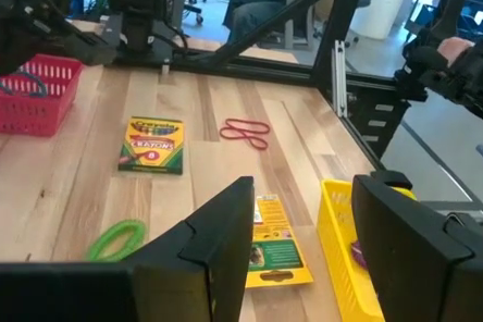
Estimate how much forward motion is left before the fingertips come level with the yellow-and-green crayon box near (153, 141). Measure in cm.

30.9 cm.

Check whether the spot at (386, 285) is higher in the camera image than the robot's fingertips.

No.

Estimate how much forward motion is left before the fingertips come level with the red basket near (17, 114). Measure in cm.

26.9 cm.

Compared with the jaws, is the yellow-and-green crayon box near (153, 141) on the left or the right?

Left.

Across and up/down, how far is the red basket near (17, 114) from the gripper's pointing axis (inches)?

Left by 11.6 in and down by 2.4 in.

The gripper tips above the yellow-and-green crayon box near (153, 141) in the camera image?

No.

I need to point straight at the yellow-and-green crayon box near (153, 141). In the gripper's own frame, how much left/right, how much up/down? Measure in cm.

Left by 16.2 cm and down by 10.9 cm.

